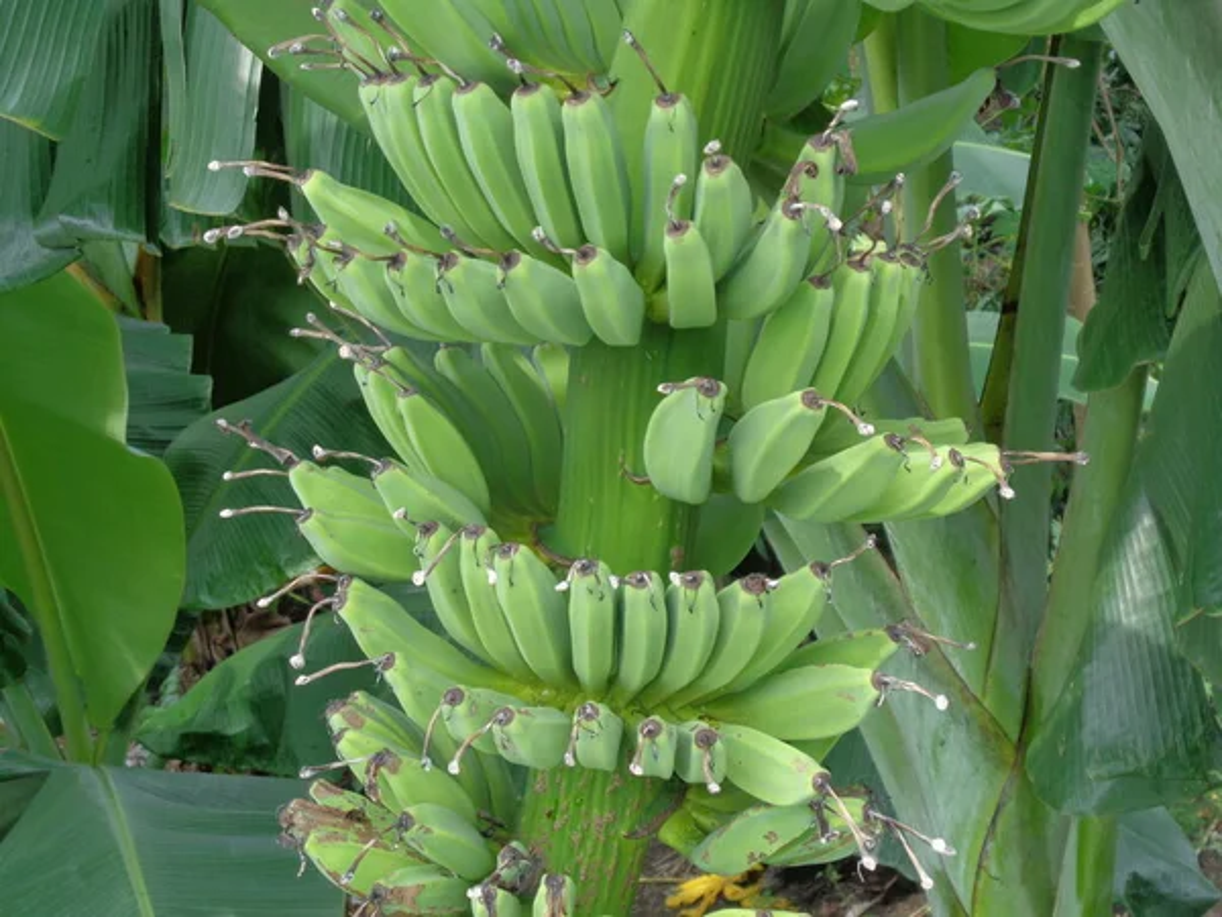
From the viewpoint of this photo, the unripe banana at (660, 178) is 1.162 m away.
